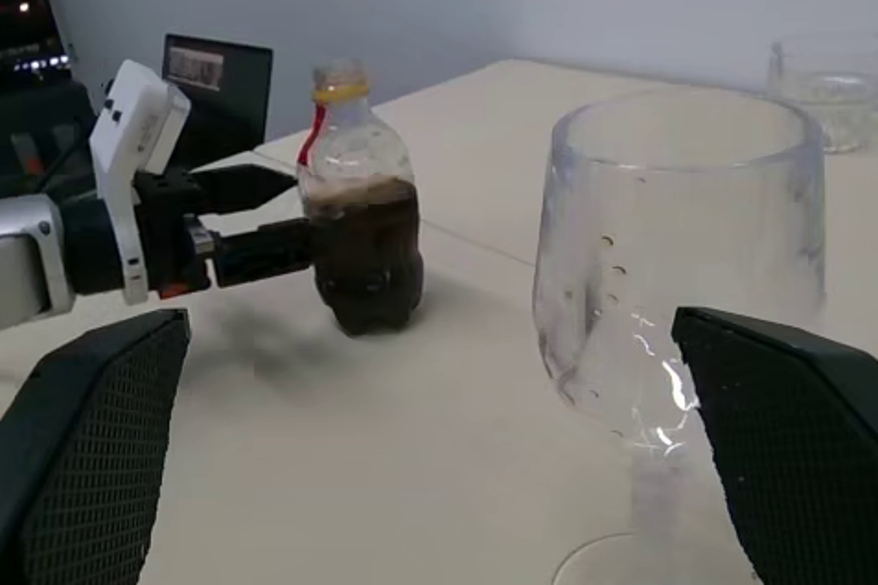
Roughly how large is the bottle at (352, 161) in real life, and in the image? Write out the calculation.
Physical span ~ 14.7 cm
Edge pixels: (335, 63), (382, 328)
Apparent span = sqrt((382 - 335)**2 + (328 - 63)**2) = 269 px
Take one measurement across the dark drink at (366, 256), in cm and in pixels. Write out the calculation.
Physical span ~ 5.7 cm
Edge pixels: (315, 262), (418, 250)
Apparent span = sqrt((418 - 315)**2 + (262 - 250)**2) = 104 px
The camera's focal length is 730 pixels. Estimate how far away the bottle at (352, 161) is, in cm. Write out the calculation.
Depth = focal length * physical span / apparent span = 730 * 14.7 / 269 = 39.9 cm
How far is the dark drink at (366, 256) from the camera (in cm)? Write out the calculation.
Depth = focal length * physical span / apparent span = 730 * 5.7 / 104 = 40.0 cm
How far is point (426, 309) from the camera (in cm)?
43.2
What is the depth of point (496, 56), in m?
0.876
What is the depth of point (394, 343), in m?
0.407
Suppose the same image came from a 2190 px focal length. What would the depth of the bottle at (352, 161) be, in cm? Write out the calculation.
Depth = focal length * physical span / apparent span = 2190 * 14.7 / 269 = 119.7 cm
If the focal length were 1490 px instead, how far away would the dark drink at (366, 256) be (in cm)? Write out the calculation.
Depth = focal length * physical span / apparent span = 1490 * 5.7 / 104 = 81.7 cm
